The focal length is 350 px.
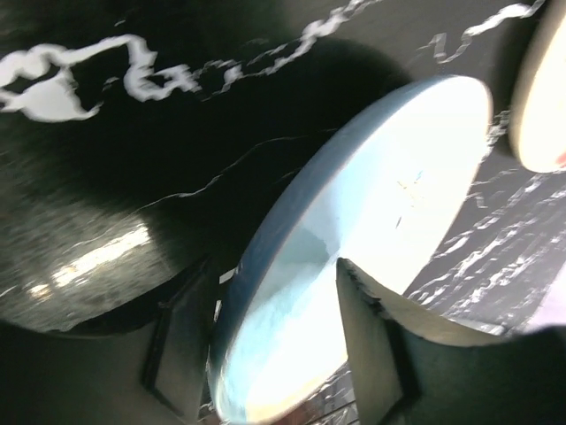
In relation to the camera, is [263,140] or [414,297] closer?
[263,140]

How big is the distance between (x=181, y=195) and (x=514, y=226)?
37.5 cm

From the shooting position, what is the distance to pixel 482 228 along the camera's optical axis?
332mm

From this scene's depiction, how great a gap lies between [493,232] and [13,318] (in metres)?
0.390

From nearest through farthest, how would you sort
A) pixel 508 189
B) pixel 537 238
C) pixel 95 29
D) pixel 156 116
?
pixel 95 29
pixel 156 116
pixel 508 189
pixel 537 238

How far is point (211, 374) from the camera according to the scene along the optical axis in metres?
0.129

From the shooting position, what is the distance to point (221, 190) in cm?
15.4

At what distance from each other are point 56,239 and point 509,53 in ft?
0.846

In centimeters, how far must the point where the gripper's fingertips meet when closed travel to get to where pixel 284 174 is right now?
4.4

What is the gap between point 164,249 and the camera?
156mm

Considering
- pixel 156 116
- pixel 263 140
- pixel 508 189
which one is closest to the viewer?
pixel 156 116

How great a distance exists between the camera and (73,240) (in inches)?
5.22

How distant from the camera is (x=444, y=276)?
34.9cm

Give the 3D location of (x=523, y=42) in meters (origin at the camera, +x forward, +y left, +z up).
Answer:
(0.206, -0.145, 0.105)

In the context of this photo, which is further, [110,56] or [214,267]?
[214,267]

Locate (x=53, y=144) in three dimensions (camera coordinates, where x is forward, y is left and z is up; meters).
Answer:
(0.111, 0.075, 0.023)

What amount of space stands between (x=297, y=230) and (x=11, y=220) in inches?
3.86

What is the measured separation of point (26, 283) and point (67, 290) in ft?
0.050

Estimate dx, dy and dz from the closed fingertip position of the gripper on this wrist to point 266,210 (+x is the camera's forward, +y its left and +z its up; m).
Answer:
(0.026, 0.007, 0.022)

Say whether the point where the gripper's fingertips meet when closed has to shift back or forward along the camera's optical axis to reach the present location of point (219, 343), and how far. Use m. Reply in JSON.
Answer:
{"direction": "back", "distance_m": 0.026}

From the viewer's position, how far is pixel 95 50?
0.103 metres

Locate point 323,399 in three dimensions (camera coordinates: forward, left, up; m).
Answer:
(0.370, -0.042, -0.199)

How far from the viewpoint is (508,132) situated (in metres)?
0.255

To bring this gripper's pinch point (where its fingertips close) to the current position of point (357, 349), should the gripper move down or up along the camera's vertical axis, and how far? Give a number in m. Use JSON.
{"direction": "down", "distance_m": 0.022}

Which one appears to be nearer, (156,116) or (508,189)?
(156,116)

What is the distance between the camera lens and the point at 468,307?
0.456 metres
